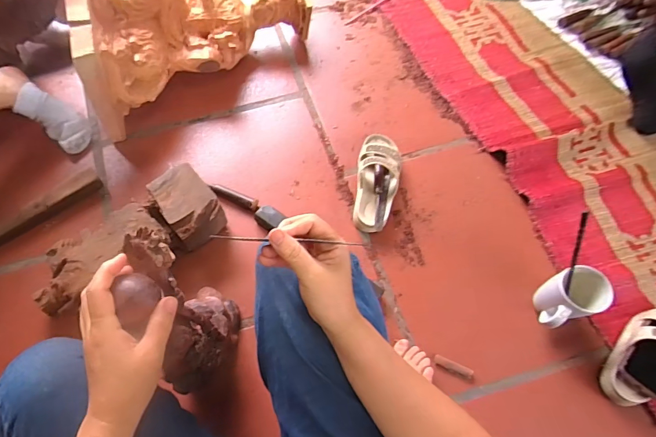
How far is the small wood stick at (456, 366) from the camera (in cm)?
72.0
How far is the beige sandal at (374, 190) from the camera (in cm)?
83.4
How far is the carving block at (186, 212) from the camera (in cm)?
77.9
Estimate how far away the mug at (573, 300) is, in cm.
70.2
